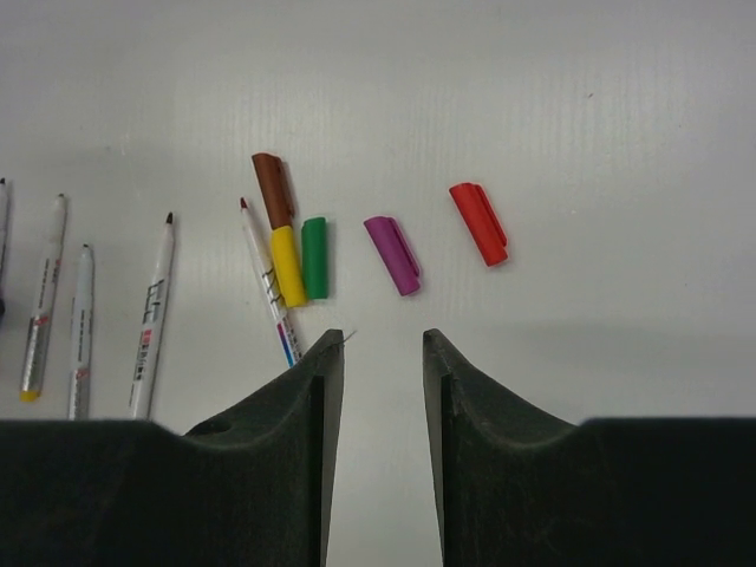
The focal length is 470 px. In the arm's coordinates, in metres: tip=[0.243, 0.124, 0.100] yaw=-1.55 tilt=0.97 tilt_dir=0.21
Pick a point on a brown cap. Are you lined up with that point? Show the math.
Brown cap: pixel (268, 168)
Going straight down, the gripper lands at: (428, 329)
Offset right in the picture ~ -0.081 m
Offset up in the picture ~ 0.084 m
Picture right, in the arm's axes = (cos(yaw), sin(yaw)) = (cos(-1.55), sin(-1.55)) = (0.021, -1.000)
Picture up, in the arm's axes = (-sin(yaw), cos(yaw)) = (1.000, 0.021)
Move = offset right * picture right + offset up * picture up = -0.081 * (0.021, -1.000) + 0.084 * (1.000, 0.021) = (0.082, 0.083) m
Target = tip + move = (0.243, 0.124) + (0.082, 0.083) = (0.325, 0.207) m
Distance to move = sqrt(0.082**2 + 0.083**2) = 0.117 m
Lined up (within 0.02 m)? 0.117 >= 0.02, so no
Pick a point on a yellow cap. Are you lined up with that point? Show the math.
Yellow cap: pixel (281, 239)
Going straight down, the gripper lands at: (428, 329)
Offset right in the picture ~ -0.074 m
Offset up in the picture ~ 0.047 m
Picture right, in the arm's axes = (cos(yaw), sin(yaw)) = (cos(-1.55), sin(-1.55)) = (0.021, -1.000)
Picture up, in the arm's axes = (-sin(yaw), cos(yaw)) = (1.000, 0.021)
Move = offset right * picture right + offset up * picture up = -0.074 * (0.021, -1.000) + 0.047 * (1.000, 0.021) = (0.045, 0.075) m
Target = tip + move = (0.243, 0.124) + (0.045, 0.075) = (0.288, 0.199) m
Distance to move = sqrt(0.045**2 + 0.075**2) = 0.087 m
Lined up (within 0.02 m)? 0.087 >= 0.02, so no
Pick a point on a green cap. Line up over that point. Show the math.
Green cap: pixel (313, 229)
Going straight down, the gripper lands at: (428, 329)
Offset right in the picture ~ -0.057 m
Offset up in the picture ~ 0.050 m
Picture right, in the arm's axes = (cos(yaw), sin(yaw)) = (cos(-1.55), sin(-1.55)) = (0.021, -1.000)
Picture up, in the arm's axes = (-sin(yaw), cos(yaw)) = (1.000, 0.021)
Move = offset right * picture right + offset up * picture up = -0.057 * (0.021, -1.000) + 0.050 * (1.000, 0.021) = (0.049, 0.058) m
Target = tip + move = (0.243, 0.124) + (0.049, 0.058) = (0.292, 0.182) m
Distance to move = sqrt(0.049**2 + 0.058**2) = 0.076 m
Already lined up (within 0.02 m)? 0.076 >= 0.02, so no
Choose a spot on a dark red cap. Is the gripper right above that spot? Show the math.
Dark red cap: pixel (470, 200)
Going straight down, the gripper lands at: (428, 329)
Offset right in the picture ~ 0.022 m
Offset up in the picture ~ 0.061 m
Picture right, in the arm's axes = (cos(yaw), sin(yaw)) = (cos(-1.55), sin(-1.55)) = (0.021, -1.000)
Picture up, in the arm's axes = (-sin(yaw), cos(yaw)) = (1.000, 0.021)
Move = offset right * picture right + offset up * picture up = 0.022 * (0.021, -1.000) + 0.061 * (1.000, 0.021) = (0.061, -0.021) m
Target = tip + move = (0.243, 0.124) + (0.061, -0.021) = (0.304, 0.103) m
Distance to move = sqrt(0.061**2 + (-0.021)**2) = 0.065 m
Lined up (within 0.02 m)? 0.065 >= 0.02, so no
